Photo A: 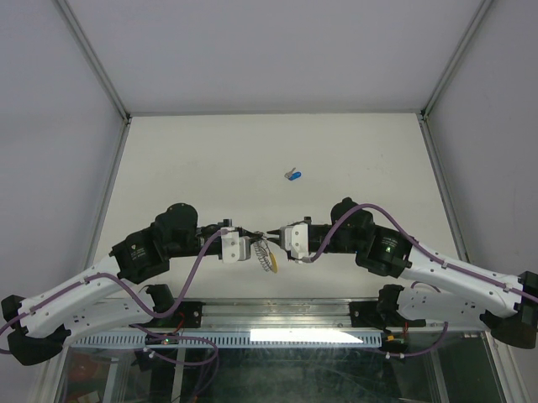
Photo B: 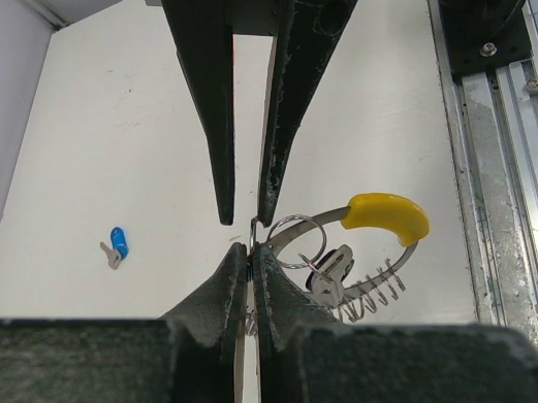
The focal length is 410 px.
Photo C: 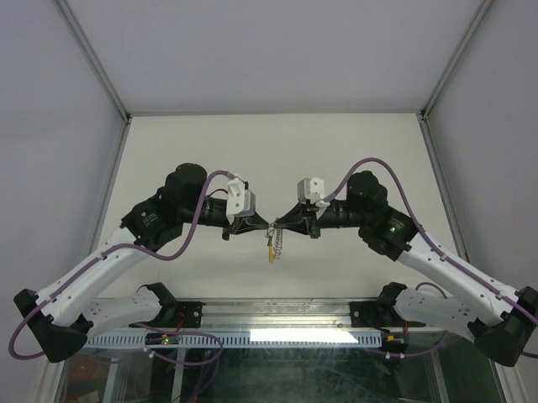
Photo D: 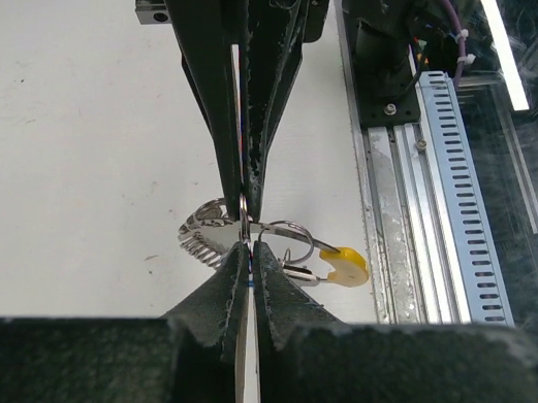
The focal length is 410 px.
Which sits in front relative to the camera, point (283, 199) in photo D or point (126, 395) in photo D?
point (126, 395) in photo D

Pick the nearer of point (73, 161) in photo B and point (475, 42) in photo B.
point (475, 42) in photo B

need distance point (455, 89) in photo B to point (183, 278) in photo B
roughly 35.7 cm

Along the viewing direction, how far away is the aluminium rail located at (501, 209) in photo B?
roughly 35.5 cm

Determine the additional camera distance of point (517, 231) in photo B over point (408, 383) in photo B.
roughly 31.3 cm

